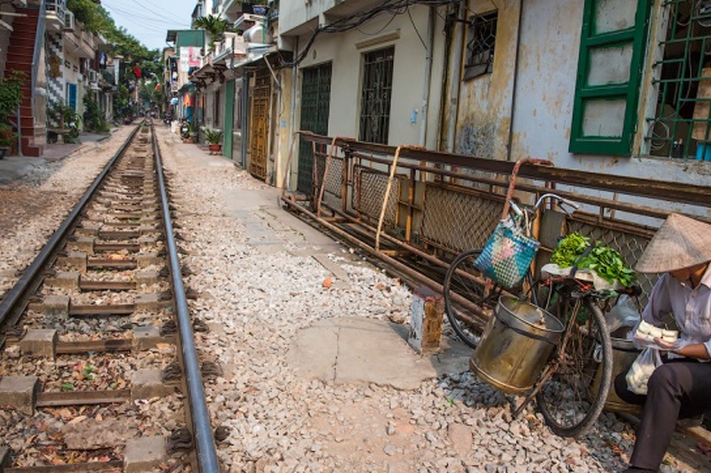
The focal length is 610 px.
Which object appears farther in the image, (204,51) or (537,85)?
(204,51)

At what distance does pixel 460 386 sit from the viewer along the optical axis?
168 inches

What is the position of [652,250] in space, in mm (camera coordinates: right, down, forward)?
(1573, 73, 3206)

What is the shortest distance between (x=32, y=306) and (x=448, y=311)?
12.0 ft

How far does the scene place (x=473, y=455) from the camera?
3425mm

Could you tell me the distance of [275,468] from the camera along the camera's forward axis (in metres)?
3.19

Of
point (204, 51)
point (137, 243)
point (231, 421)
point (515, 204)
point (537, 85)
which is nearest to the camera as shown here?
point (231, 421)

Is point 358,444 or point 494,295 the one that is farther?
point 494,295

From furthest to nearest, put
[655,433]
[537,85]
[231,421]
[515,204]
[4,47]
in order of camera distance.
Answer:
[4,47] → [537,85] → [515,204] → [231,421] → [655,433]

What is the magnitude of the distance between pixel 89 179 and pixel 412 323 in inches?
503

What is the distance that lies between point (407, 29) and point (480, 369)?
7035mm

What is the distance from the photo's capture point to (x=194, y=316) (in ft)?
17.6

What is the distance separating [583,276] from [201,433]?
2.29 metres

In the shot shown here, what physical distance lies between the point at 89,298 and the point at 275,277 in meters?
1.93

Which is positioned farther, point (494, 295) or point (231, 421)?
point (494, 295)

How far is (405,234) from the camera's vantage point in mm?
7482

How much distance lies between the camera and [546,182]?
16.2 feet

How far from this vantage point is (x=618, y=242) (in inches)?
166

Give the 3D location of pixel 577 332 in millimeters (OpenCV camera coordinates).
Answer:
(1374, 596, 3757)

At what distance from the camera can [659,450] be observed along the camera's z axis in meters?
3.07

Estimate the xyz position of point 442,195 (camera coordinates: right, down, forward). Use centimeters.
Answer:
(96, -45, 672)

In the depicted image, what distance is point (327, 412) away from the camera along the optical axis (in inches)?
152

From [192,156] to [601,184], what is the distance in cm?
2409
